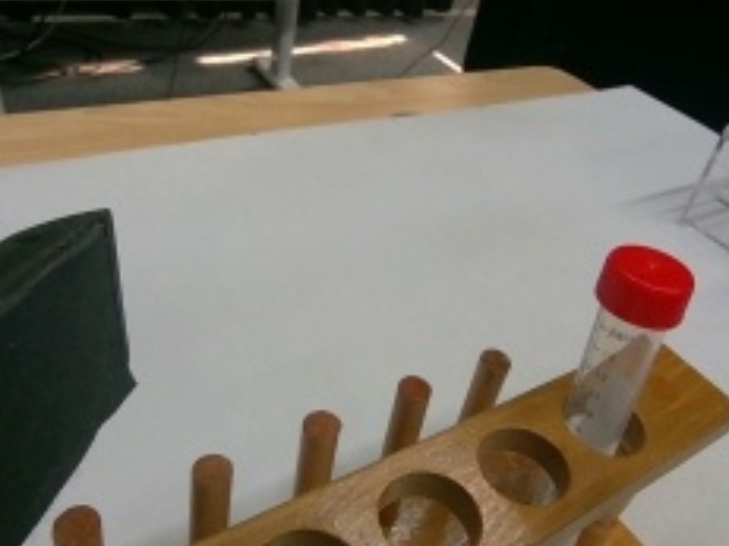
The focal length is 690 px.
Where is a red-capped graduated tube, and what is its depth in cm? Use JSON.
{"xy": [648, 282], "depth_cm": 15.6}
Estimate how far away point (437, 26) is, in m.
2.691
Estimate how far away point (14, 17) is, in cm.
196.1
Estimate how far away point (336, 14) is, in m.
2.527
